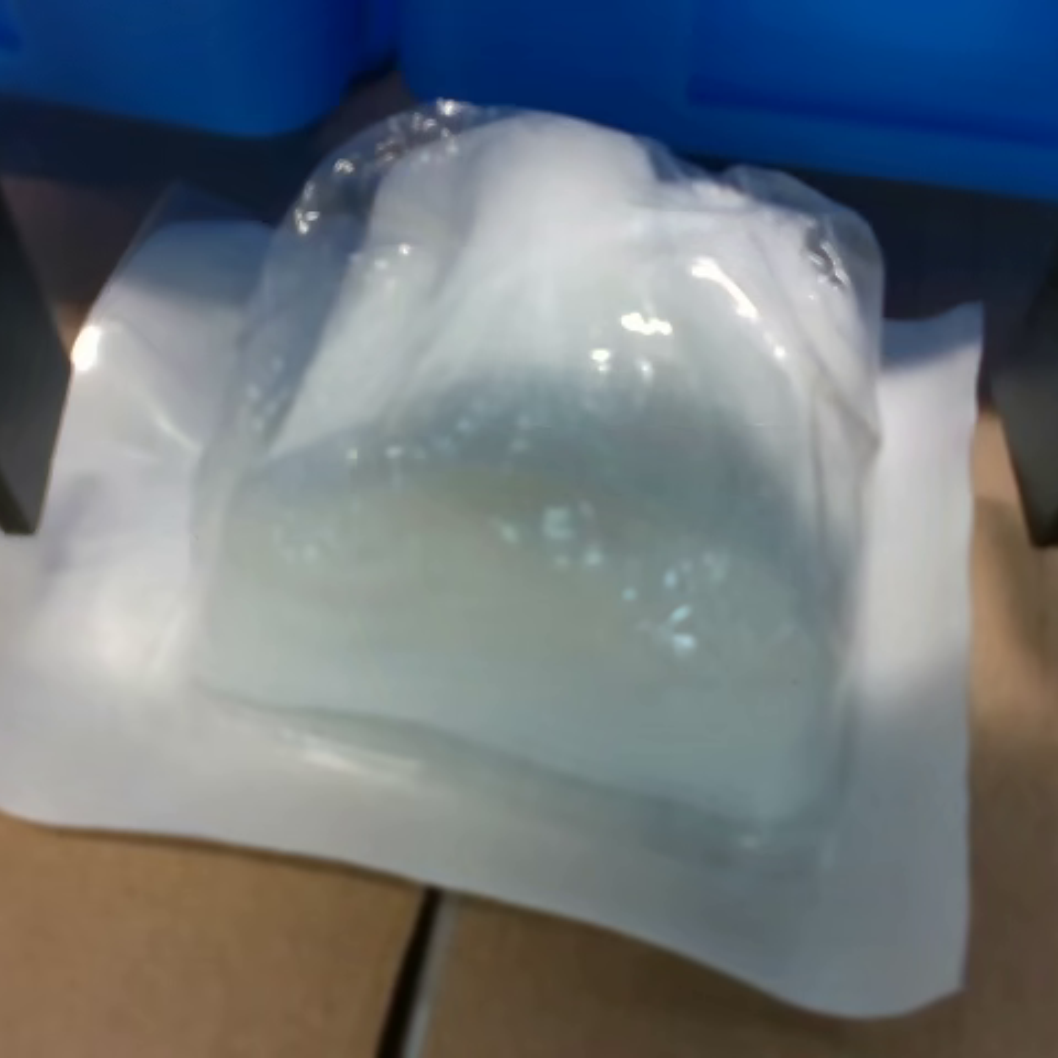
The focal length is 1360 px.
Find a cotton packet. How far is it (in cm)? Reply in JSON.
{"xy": [525, 510], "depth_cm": 9.1}
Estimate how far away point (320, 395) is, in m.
0.099
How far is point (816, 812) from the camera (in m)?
0.101
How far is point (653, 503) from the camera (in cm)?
9.2
